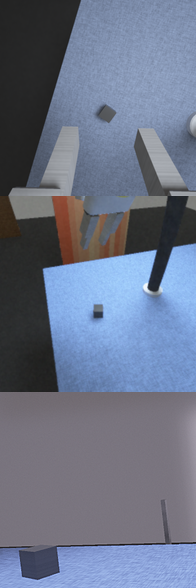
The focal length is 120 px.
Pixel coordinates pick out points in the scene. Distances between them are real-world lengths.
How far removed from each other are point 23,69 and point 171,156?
4.874 feet

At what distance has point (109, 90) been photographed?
402 mm

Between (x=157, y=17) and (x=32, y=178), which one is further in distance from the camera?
(x=32, y=178)

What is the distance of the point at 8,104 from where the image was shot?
135.5 centimetres

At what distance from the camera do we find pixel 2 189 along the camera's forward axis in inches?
55.64

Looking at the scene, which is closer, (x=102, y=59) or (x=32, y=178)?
(x=102, y=59)

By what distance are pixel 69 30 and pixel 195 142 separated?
136.2cm

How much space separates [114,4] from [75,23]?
138mm

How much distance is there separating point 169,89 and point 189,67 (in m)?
0.090

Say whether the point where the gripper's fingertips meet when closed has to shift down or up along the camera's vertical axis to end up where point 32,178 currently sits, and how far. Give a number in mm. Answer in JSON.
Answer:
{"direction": "down", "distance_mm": 256}

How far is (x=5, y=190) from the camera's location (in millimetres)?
1411

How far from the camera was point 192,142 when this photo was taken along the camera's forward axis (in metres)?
0.391

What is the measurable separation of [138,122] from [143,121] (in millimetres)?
15

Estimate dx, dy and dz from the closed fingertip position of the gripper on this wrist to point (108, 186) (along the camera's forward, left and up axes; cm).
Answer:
(30.8, -2.7, -27.1)

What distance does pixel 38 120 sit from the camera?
4.397 feet

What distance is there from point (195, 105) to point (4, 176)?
76.23 inches

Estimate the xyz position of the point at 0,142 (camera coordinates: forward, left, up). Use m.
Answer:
(1.385, 1.112, -0.509)

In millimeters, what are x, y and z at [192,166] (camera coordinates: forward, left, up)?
(395, -307, -224)

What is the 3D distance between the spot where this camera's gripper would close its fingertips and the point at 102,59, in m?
0.330

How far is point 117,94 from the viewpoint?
15.76 inches

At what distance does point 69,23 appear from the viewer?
49.74 inches

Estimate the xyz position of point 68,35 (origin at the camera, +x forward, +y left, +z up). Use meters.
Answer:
(1.270, 0.309, 0.657)

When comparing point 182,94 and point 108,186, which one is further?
point 108,186

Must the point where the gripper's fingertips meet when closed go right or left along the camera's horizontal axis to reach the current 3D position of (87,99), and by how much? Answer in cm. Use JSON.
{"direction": "left", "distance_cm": 4.2}

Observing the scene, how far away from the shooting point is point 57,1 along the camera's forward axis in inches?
49.63
